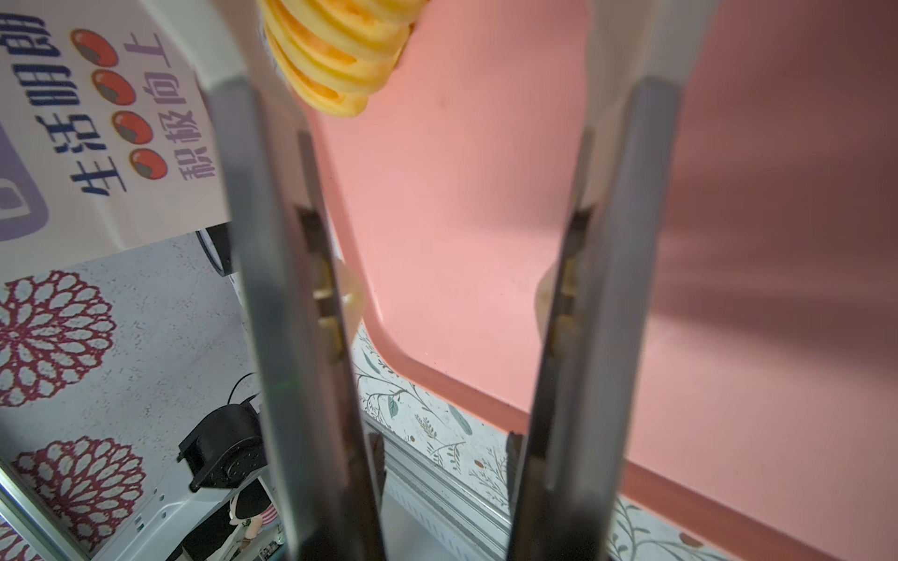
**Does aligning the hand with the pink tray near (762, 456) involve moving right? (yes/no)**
yes

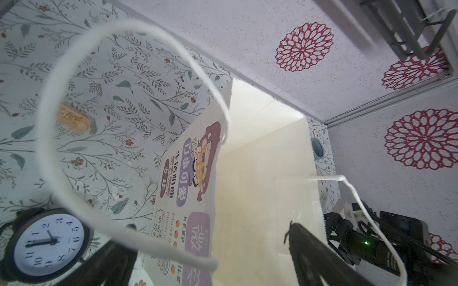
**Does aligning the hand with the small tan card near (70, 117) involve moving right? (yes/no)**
no

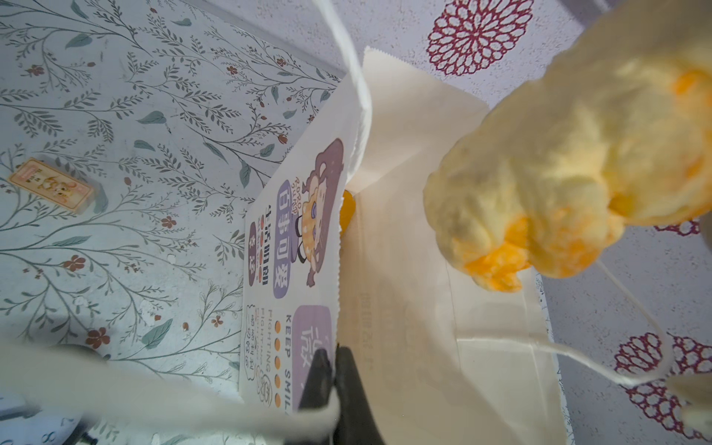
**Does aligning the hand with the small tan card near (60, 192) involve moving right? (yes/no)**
no

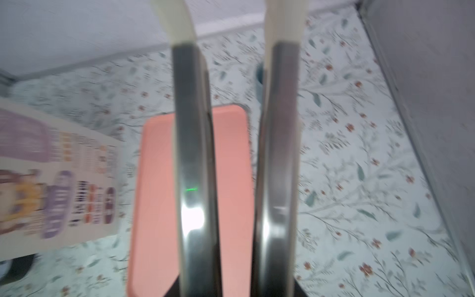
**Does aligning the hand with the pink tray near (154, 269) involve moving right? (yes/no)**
no

